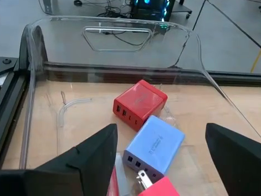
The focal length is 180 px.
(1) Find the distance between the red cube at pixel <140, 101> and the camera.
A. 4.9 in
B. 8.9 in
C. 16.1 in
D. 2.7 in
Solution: B
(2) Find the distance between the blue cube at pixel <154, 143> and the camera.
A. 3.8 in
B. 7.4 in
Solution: B
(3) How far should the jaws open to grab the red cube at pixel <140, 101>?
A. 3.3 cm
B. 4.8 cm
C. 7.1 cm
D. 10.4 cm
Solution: B
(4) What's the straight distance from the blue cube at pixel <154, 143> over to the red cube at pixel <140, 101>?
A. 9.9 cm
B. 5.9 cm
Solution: B
